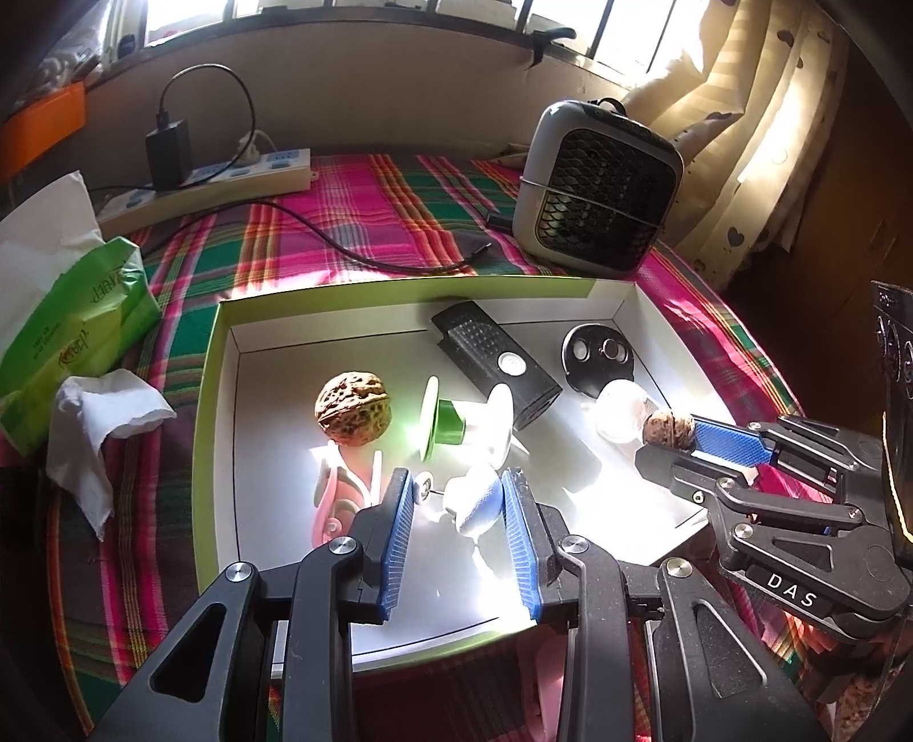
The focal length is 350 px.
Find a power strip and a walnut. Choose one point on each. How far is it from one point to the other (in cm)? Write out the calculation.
Power strip: pixel (286, 171), depth ≈ 25.1 cm
Walnut: pixel (353, 413), depth ≈ 12.4 cm
Gap in the image plane ≈ 24.0 cm
Depth gap = 25.1 - 12.4 = 12.7 cm
Total distance = √(gap in the image plane² + depth gap²) = √(24.0² + 12.7²) = 27.2 cm
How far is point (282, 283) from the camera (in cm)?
18.5
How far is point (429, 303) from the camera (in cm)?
17.0
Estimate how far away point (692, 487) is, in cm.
11.4
